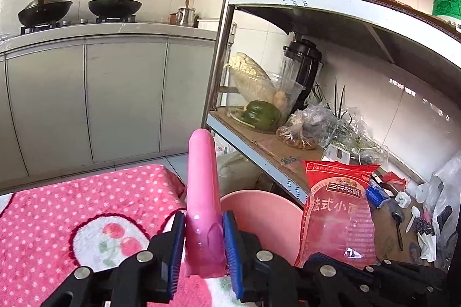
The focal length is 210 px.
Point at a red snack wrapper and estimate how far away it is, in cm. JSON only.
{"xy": [331, 215], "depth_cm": 13.5}
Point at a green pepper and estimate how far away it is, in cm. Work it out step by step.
Position in the image: (262, 114)
Opposite edges: (246, 106), (277, 123)
Size in the image = √((277 - 246)² + (123 - 106)²) = 35 px
True size ≈ 9.8 cm
Depth = focal length · true size / size in the image = 210 · 9.8 / 35 = 58.8 cm
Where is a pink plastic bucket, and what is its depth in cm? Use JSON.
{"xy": [267, 215], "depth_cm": 46.0}
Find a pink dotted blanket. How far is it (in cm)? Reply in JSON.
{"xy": [53, 240], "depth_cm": 23.0}
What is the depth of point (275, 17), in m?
0.547
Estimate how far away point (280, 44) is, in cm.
77.4
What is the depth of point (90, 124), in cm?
89.9
